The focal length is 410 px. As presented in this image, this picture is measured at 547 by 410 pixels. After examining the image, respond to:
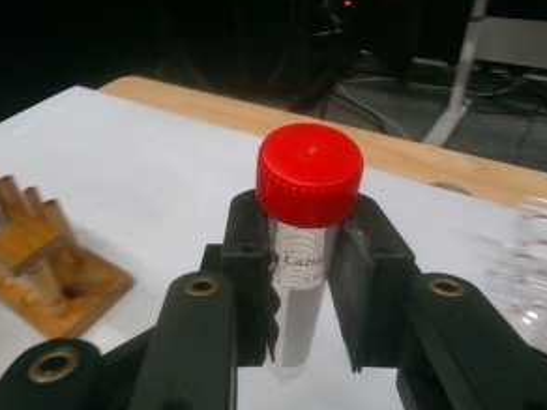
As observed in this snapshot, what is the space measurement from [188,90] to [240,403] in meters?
0.494

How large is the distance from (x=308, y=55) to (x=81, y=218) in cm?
143.9

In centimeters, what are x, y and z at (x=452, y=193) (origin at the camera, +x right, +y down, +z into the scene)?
(16.2, -1.0, 37.4)

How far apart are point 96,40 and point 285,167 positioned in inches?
61.02

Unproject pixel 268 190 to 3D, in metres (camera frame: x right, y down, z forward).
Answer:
(-0.001, -0.003, 0.073)

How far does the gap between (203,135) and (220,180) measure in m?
0.095

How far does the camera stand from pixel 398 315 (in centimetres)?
7.5

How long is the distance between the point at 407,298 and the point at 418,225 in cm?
29.1

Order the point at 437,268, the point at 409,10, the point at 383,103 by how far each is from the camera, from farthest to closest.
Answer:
1. the point at 383,103
2. the point at 409,10
3. the point at 437,268

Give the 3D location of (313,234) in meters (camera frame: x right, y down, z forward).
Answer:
(0.007, 0.006, 0.077)

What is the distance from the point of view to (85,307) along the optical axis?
11.07 inches

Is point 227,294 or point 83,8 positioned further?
point 83,8

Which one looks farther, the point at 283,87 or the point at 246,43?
the point at 283,87

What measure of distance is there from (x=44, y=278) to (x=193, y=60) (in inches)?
60.52

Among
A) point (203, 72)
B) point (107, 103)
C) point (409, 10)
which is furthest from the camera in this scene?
point (203, 72)

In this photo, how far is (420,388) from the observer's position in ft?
0.223

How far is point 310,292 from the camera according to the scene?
0.295ft

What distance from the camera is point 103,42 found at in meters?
1.407

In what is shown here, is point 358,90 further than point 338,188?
Yes

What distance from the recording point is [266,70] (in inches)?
62.17

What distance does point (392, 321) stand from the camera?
7.5 centimetres

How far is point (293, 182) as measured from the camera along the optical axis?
0.068 meters

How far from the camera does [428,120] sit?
5.501ft
